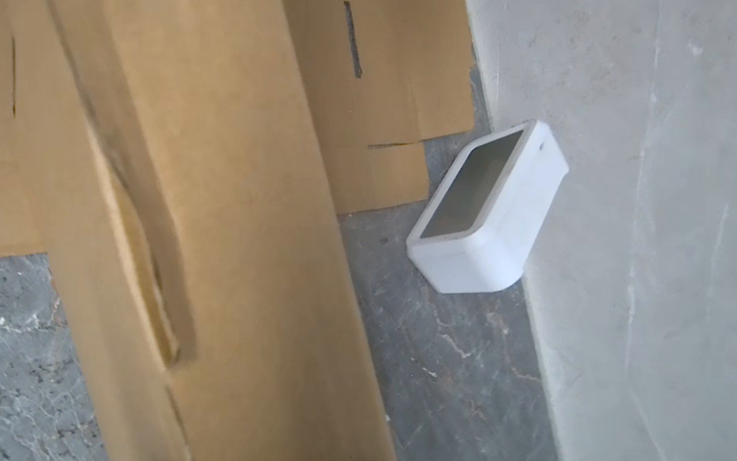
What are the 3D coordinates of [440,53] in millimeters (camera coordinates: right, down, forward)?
(55, -140, 384)

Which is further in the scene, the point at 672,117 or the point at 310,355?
the point at 672,117

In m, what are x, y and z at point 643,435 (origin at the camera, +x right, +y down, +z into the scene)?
(0.252, 0.185, 0.450)

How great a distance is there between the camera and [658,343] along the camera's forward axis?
1.408 ft

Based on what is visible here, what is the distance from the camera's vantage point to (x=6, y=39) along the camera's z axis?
7.02 inches

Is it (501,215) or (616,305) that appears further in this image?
(616,305)

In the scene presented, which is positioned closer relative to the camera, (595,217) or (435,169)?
(435,169)

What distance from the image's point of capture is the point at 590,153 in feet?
1.441

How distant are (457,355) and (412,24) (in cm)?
27.3

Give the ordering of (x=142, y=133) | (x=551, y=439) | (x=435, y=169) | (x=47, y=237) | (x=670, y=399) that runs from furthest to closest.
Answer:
(x=551, y=439)
(x=670, y=399)
(x=435, y=169)
(x=47, y=237)
(x=142, y=133)

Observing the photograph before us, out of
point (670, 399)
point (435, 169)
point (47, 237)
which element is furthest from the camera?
point (670, 399)

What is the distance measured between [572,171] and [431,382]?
23.8 cm

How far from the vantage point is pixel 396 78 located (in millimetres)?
373

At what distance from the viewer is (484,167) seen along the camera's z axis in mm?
360

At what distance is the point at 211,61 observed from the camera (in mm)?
73

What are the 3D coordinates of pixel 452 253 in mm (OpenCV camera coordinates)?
(55, 17, 311)

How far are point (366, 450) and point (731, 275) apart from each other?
1.336 ft

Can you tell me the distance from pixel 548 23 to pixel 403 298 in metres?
0.285

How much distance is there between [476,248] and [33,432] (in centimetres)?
28.1

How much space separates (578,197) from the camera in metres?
0.452

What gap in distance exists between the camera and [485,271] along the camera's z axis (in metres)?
0.309

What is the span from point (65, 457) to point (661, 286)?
471 mm

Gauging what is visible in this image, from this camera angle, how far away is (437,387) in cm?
35.9
